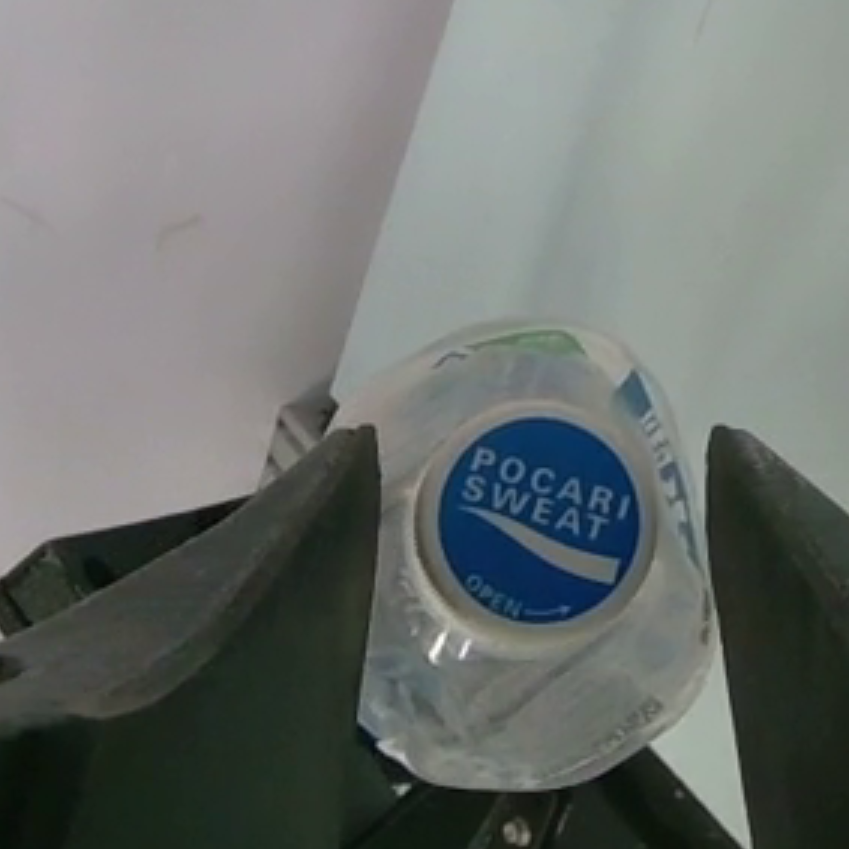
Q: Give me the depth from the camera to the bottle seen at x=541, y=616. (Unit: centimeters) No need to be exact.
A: 14 centimeters.
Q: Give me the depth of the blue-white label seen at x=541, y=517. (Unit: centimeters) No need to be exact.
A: 14 centimeters.
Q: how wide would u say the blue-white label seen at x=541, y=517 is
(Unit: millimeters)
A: 25 millimeters.
